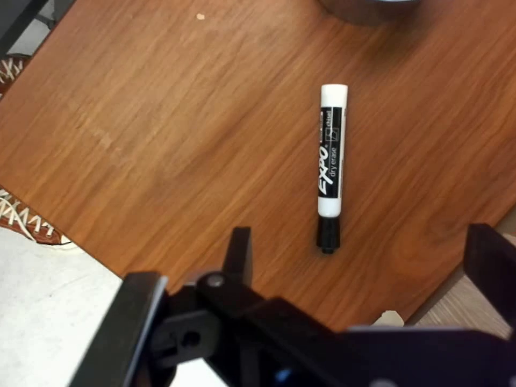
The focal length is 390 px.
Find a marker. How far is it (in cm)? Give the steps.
Pixel: (333, 92)
Edge pixels: (326, 253), (334, 84)
Size in the image = √((334 − 326)² + (253 − 84)²) = 169 px
Real size ≈ 11.9 cm
Distance from the camera = focal length × real size ÷ size in the image = 390 × 11.9 ÷ 169 = 27.5 cm
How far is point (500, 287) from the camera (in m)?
0.135
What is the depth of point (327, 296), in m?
0.302
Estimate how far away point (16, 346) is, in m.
1.097
